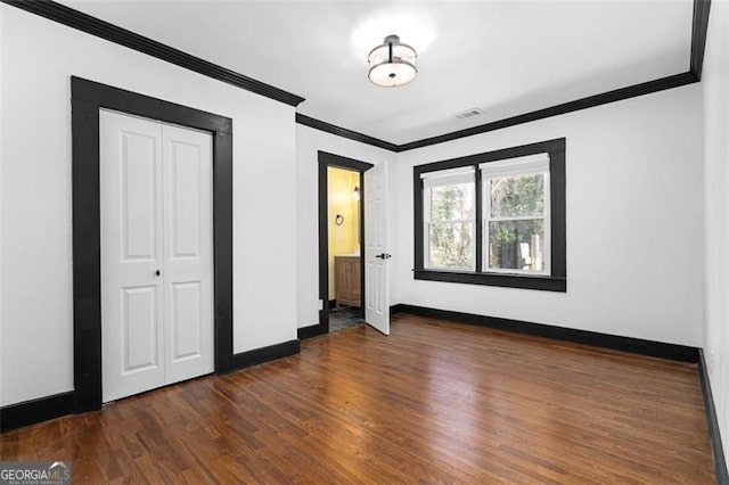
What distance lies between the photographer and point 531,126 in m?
4.47

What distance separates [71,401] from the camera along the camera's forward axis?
8.03 ft

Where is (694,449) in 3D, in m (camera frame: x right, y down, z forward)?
(1.84, 1.15, 2.04)

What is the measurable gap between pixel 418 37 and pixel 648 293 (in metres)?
3.31

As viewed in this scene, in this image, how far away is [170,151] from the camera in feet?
9.86

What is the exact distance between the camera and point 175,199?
9.96ft

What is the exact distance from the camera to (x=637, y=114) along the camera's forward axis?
146 inches

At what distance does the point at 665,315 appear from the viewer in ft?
11.7

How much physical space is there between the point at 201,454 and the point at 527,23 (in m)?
3.46

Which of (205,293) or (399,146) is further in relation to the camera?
(399,146)

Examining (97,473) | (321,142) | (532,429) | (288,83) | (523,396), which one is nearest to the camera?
(97,473)

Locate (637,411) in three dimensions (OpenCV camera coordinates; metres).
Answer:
(1.86, 1.15, 2.49)

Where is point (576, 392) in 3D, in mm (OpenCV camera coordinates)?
(1635, 1153, 2816)

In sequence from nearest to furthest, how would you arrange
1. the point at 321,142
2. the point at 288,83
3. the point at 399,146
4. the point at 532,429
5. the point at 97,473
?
the point at 97,473 < the point at 532,429 < the point at 288,83 < the point at 321,142 < the point at 399,146

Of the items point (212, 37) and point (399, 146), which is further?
point (399, 146)

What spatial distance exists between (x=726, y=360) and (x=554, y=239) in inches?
109

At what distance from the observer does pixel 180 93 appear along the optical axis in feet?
10.00

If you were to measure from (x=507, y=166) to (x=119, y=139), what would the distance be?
13.7 ft

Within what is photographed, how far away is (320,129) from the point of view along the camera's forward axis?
4.64 metres

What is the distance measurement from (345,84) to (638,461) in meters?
3.54

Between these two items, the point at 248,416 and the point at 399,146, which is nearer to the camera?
the point at 248,416

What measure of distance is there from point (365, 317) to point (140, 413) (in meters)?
3.26

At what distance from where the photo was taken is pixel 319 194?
462 centimetres
